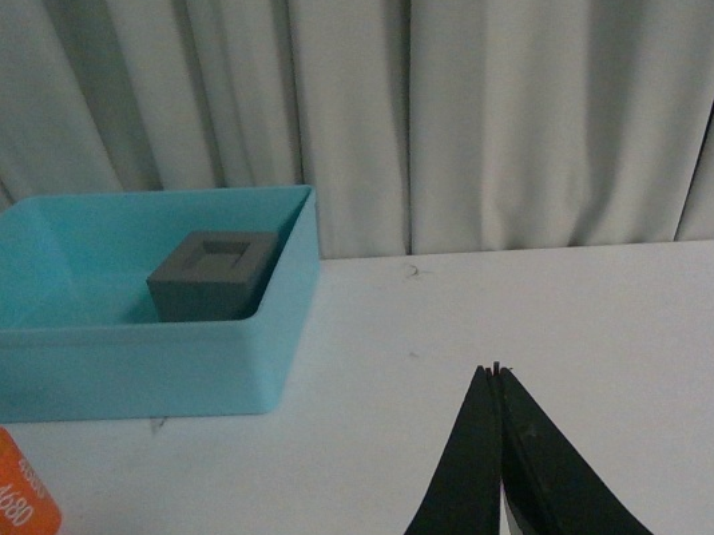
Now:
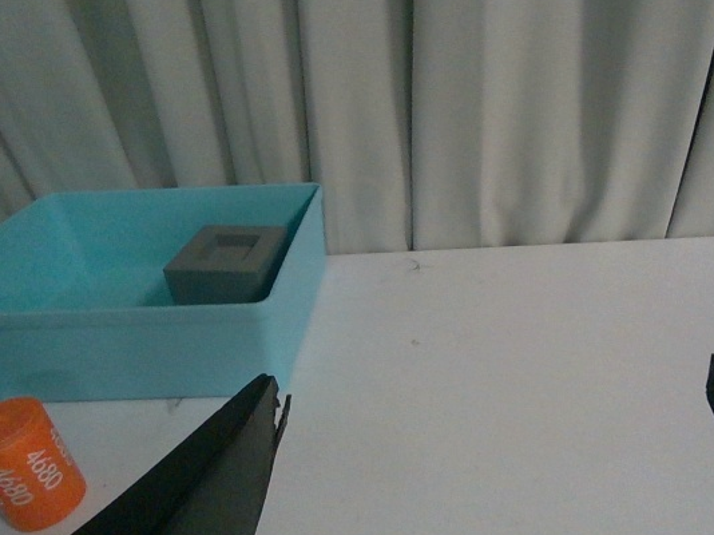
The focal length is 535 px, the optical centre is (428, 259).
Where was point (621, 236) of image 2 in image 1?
[628, 238]
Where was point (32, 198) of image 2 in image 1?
[11, 202]
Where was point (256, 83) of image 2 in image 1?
[244, 81]
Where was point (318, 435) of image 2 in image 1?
[311, 458]
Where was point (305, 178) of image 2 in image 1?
[297, 180]
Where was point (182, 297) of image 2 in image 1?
[167, 309]
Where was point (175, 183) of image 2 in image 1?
[161, 186]
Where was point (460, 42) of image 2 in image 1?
[460, 37]
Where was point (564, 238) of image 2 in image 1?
[569, 241]
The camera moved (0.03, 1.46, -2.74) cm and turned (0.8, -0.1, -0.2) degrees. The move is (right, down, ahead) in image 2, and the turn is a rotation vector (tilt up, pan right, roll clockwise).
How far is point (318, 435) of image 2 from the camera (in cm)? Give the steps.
Match in image 1: (311, 458)
Lens distortion: small
With the camera's turn undone = (311, 458) rotated by (-0.8, 0.1, 0.2) degrees = (311, 466)
Disparity in y = 466 - 435 = 31 px
Pixels from centre = 466 - 259 = 207 px
Depth = (focal length * move down - pixels from centre * move ahead) / disparity = (535 * 1.46 - 207 * (-2.74)) / 31 = (781.1 - (-567.18)) / 31 = 1348.28 / 31 = 43.5 cm
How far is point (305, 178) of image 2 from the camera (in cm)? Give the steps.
Match in image 1: (297, 180)
Lens distortion: small
With the camera's turn undone = (297, 180) rotated by (-0.8, 0.1, 0.2) degrees = (299, 187)
Disparity in y = 187 - 178 = 9 px, too small to triangulate
Depth by eye ≈ 61.3 cm
